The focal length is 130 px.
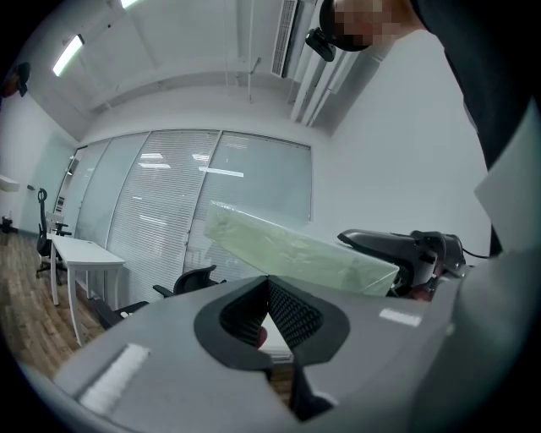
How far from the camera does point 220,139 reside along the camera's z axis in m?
1.28

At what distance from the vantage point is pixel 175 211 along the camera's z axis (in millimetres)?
1041

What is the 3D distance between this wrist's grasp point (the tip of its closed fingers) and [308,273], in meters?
0.03

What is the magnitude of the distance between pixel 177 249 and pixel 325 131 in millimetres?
2217

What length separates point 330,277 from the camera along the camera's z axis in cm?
8.8

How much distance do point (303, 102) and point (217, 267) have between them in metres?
2.00

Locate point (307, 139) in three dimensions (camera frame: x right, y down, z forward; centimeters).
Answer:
(47.2, -92.4, 141.6)

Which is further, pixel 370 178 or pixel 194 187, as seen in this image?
pixel 194 187

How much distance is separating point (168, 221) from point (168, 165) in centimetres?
63.2

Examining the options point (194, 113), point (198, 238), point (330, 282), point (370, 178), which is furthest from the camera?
point (194, 113)

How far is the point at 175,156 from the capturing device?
3.806ft

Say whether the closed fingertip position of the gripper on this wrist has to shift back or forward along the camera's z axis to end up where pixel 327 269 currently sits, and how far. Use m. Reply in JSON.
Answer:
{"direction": "back", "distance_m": 0.020}

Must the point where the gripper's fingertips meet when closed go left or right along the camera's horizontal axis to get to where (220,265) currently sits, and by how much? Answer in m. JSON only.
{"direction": "left", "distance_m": 0.425}

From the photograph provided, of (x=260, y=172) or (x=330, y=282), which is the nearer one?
(x=330, y=282)

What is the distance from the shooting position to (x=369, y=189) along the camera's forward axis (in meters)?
0.80

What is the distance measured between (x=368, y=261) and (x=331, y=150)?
5.727ft

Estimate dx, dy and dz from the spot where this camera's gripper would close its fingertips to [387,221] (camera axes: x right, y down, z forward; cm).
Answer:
(73.2, -1.0, 51.7)

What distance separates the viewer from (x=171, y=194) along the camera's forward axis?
106.7cm

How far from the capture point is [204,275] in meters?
0.60

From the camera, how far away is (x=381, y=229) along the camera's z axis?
0.66m

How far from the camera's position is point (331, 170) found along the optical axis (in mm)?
1350

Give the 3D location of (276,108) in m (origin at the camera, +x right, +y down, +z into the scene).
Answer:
(0.107, -1.492, 1.493)

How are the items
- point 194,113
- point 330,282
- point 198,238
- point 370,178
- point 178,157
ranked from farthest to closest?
point 194,113
point 178,157
point 198,238
point 370,178
point 330,282

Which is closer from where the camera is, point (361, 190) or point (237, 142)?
point (361, 190)

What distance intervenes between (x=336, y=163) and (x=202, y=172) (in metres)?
1.46

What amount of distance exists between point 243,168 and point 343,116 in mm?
1345

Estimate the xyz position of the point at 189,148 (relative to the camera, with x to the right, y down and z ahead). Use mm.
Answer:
(-893, -742, 1204)
